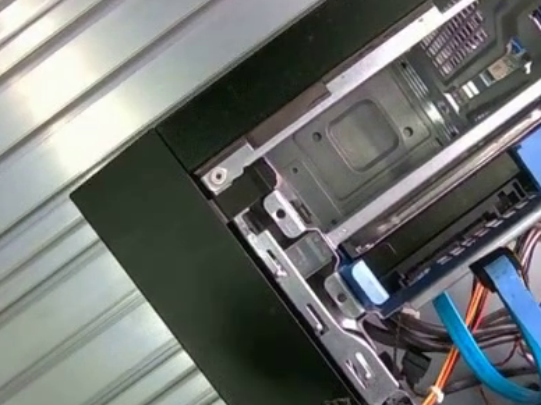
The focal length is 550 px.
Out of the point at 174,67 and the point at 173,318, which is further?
the point at 174,67

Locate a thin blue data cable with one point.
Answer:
(474, 355)

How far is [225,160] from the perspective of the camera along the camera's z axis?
18.5cm

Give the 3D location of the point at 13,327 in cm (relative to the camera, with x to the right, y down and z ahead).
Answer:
(-16.5, 8.1, 36.6)

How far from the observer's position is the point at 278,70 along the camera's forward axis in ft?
0.580

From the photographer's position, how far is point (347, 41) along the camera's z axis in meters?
0.175

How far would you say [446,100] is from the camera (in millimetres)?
340

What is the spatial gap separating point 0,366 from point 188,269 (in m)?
0.252

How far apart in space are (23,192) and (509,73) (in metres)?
0.297

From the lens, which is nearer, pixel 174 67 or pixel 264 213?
pixel 264 213

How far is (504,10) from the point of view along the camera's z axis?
214 mm

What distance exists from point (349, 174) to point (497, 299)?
11.7cm

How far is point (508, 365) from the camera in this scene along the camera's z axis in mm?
337

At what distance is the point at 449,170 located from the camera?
19.9 centimetres

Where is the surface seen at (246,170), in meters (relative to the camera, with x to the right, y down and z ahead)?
(-0.008, -0.010, 0.184)

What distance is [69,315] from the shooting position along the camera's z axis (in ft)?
1.195

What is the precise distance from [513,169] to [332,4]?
3.40 inches
